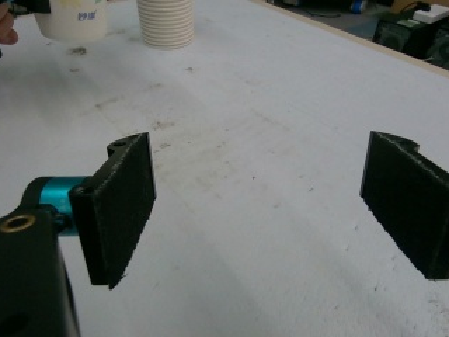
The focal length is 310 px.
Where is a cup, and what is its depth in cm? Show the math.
Pixel: (73, 24)
Opposite edges: (37, 21), (105, 21)
Size in the image = 105 - 37 = 68 px
Real size: about 5.3 cm
Depth = focal length * real size / size in the image = 310 * 5.3 / 68 = 24.2 cm
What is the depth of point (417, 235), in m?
0.084
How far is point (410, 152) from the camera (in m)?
0.089
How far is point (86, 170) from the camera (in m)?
0.240
